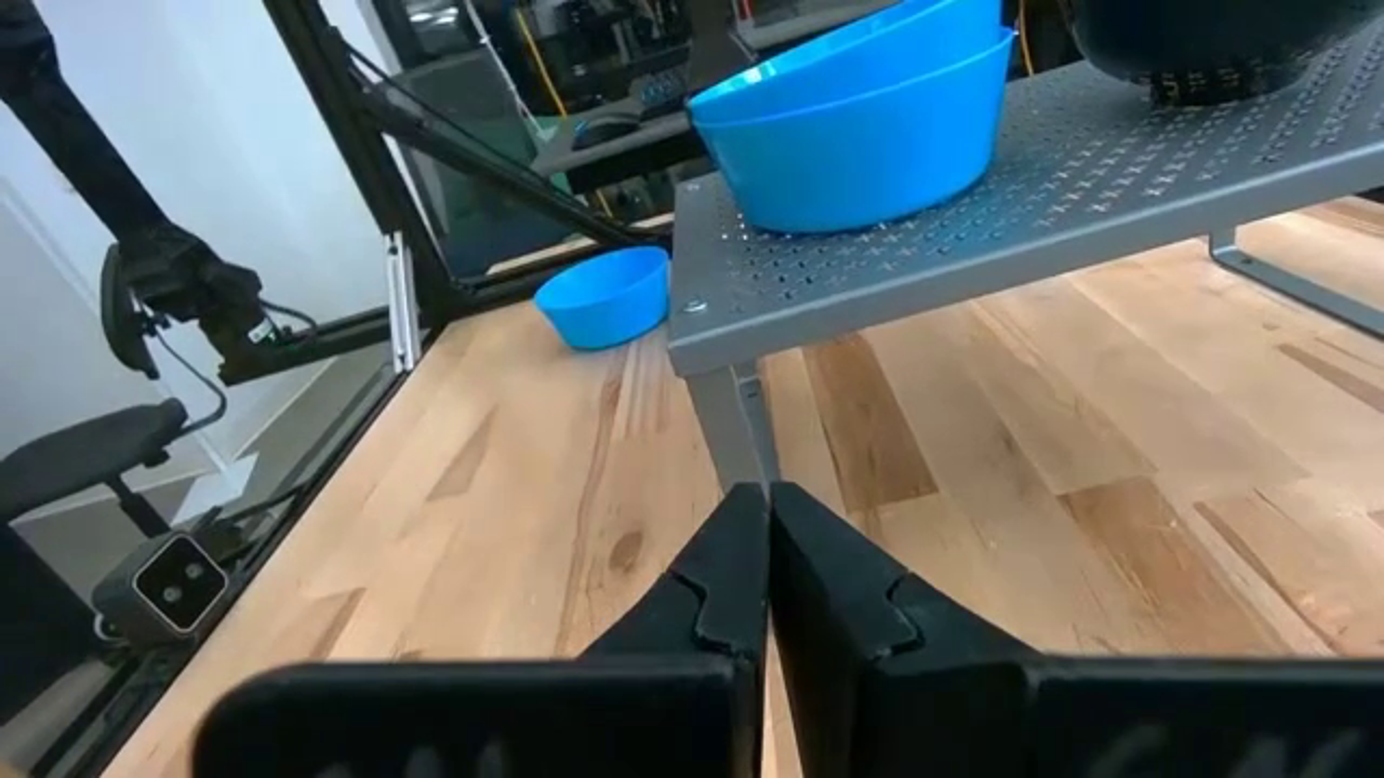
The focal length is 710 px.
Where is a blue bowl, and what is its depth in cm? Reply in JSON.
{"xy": [848, 163], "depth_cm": 23.2}
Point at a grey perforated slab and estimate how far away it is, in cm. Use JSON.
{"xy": [1121, 176], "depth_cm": 22.9}
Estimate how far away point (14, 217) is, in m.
1.813
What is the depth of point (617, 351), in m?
0.577
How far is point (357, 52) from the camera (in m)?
0.666
